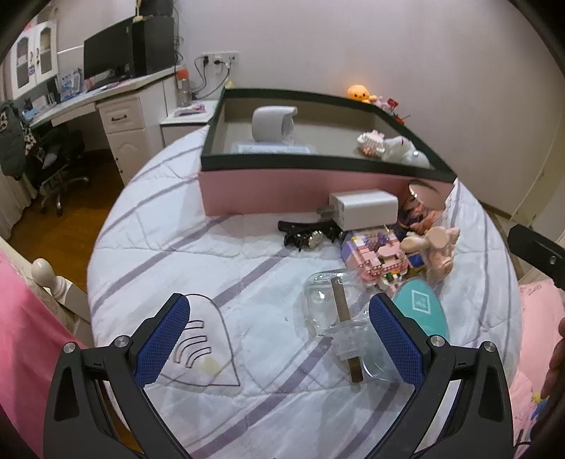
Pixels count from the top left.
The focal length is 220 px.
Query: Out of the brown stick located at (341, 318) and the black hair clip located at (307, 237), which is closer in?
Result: the brown stick
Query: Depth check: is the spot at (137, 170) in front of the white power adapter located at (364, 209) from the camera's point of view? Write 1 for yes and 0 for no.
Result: 0
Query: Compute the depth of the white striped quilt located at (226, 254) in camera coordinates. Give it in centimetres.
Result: approx. 15.6 centimetres
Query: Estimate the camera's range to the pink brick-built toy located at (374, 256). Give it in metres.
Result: approx. 0.146 metres
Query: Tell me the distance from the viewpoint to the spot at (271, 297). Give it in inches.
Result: approx. 5.4 inches
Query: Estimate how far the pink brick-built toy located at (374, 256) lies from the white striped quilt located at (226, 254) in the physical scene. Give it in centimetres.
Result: approx. 10.9 centimetres
